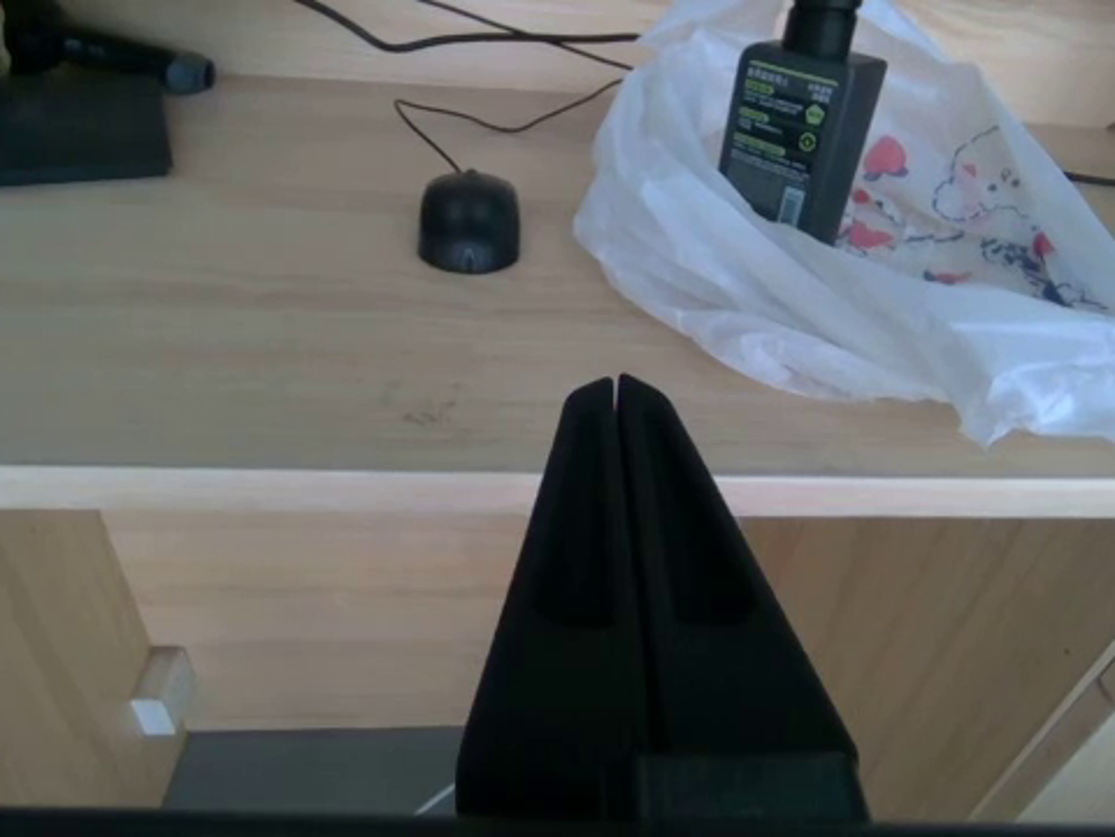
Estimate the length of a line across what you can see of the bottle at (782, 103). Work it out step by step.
True size ≈ 6.5 cm
Edges: (734, 90), (868, 129)
Size in the image = sqrt((868 - 734)^2 + (129 - 90)^2) = 140 px
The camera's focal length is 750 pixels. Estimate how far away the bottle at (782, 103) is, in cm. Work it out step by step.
Distance from the camera = focal length * true size / size in the image = 750 * 6.5 / 140 = 34.8 cm
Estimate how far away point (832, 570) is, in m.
0.597
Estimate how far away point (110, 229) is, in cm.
35.7
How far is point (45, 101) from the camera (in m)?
0.448
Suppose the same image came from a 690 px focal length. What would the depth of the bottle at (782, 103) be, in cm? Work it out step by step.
Distance from the camera = focal length * true size / size in the image = 690 * 6.5 / 140 = 32.0 cm
